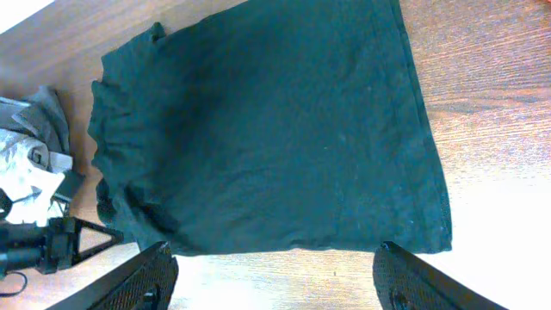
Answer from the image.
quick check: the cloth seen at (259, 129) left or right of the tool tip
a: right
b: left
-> b
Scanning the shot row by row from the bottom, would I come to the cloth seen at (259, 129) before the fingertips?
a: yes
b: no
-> b
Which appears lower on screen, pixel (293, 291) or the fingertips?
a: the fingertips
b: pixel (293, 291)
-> b
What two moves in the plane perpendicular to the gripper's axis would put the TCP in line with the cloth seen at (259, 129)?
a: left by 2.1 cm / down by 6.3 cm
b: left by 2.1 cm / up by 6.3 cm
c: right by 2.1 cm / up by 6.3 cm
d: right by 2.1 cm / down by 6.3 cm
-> a
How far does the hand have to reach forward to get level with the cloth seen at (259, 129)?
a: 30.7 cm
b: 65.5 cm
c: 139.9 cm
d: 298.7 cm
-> a
